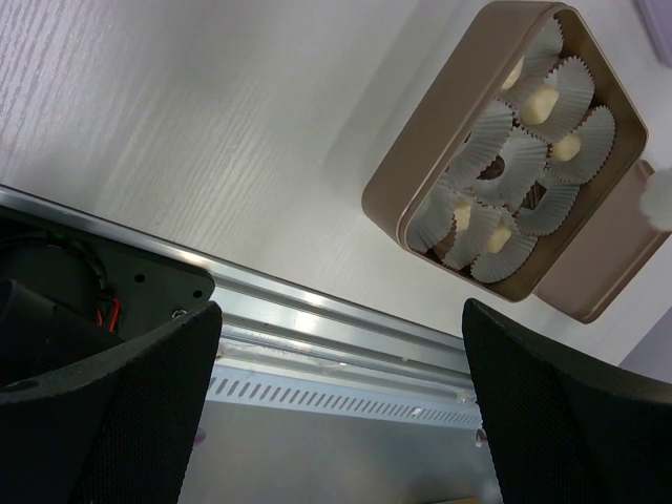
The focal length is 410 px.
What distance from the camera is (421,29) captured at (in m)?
0.274

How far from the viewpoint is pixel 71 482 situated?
72 mm

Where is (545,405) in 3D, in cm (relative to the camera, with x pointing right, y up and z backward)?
(4.2, -3.1, -8.4)

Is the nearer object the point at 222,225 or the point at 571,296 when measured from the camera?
the point at 222,225

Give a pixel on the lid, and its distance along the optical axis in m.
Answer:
[599,263], 0.518 m

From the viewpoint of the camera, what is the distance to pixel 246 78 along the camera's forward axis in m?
0.244

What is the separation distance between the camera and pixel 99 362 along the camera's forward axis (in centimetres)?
9.2

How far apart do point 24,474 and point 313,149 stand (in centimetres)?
24.7

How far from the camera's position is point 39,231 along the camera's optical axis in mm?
227

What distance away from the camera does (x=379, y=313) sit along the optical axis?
15.54 inches

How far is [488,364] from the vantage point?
0.119 meters

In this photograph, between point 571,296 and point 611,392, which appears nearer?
point 611,392

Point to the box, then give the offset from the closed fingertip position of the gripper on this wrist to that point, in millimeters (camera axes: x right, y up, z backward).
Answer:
(437,126), offset (66, 105, -128)

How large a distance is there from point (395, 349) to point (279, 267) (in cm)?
17.6

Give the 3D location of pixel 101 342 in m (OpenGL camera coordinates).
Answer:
(-0.097, -0.036, -0.164)

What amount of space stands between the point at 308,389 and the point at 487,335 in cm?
31.1

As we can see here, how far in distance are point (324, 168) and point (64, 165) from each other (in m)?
0.158

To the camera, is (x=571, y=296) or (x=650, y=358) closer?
(x=571, y=296)

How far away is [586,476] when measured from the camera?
70 mm
